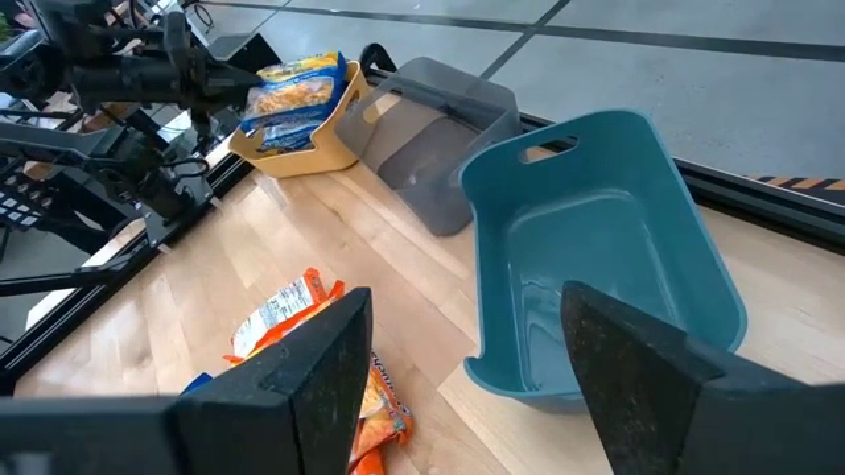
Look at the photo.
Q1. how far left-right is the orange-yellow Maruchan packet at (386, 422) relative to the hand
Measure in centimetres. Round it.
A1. Left: 4 centimetres

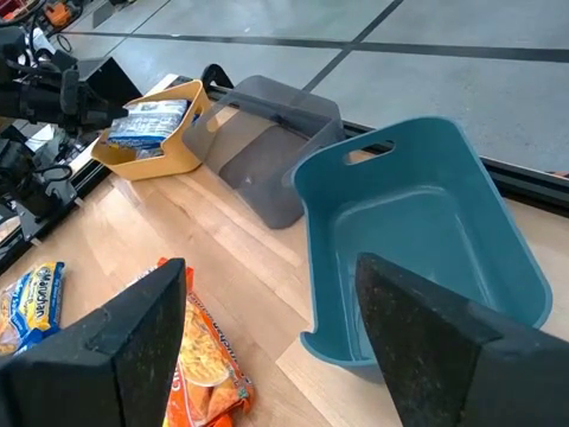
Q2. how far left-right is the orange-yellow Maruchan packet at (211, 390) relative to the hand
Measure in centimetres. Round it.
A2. Left: 3 centimetres

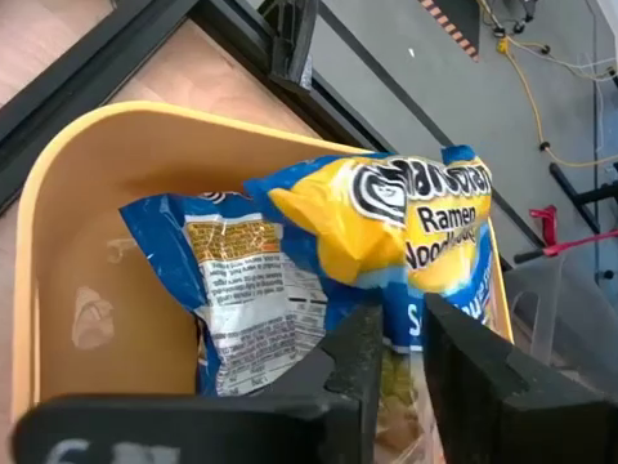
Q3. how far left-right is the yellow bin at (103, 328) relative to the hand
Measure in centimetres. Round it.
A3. Left: 11 centimetres

